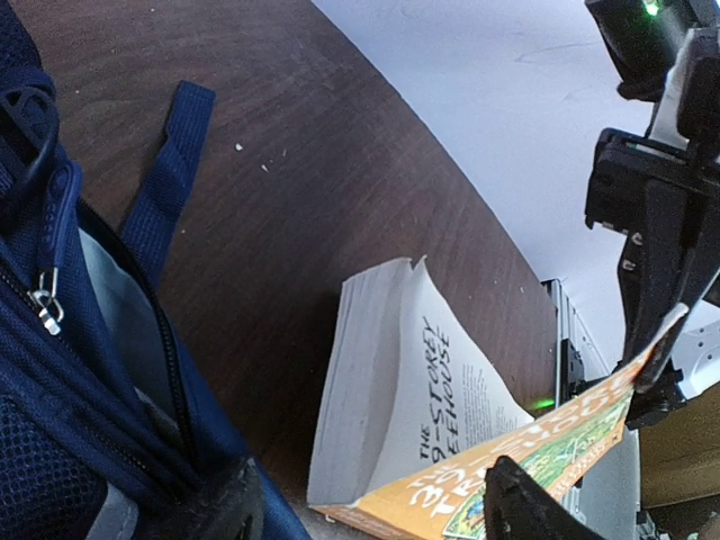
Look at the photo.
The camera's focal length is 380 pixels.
Relative to the camera, the point at (x=614, y=515) is deeper than the point at (x=224, y=61) by 228 mm.
The segment joining the point at (x=224, y=61) and the point at (x=413, y=104) has a length of 292 mm.
Measured from the camera, the point at (x=131, y=239) is 140 mm away.
Of the point at (x=413, y=104) and the point at (x=401, y=396), the camera is closer to the point at (x=401, y=396).
The point at (x=80, y=110) appears at a camera distance of 137 mm.
The distance from the camera to the point at (x=317, y=171) is 247 mm.
Measured in 3D, the distance from the point at (x=401, y=396) to the point at (x=80, y=110) is 203 mm.
Straight-line distance, the point at (x=131, y=239) to the point at (x=614, y=515): 714 mm.
